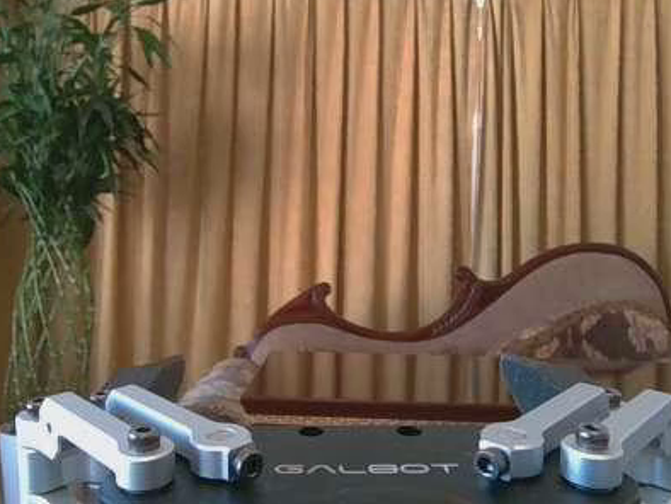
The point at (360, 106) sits 3.187 meters from the camera.
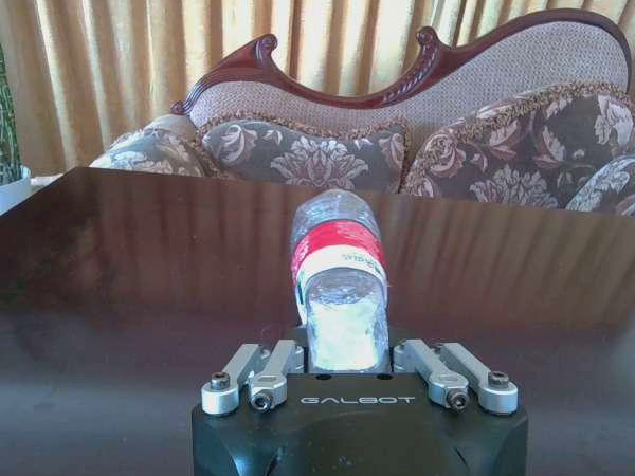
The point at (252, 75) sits 1.491 meters from the camera.
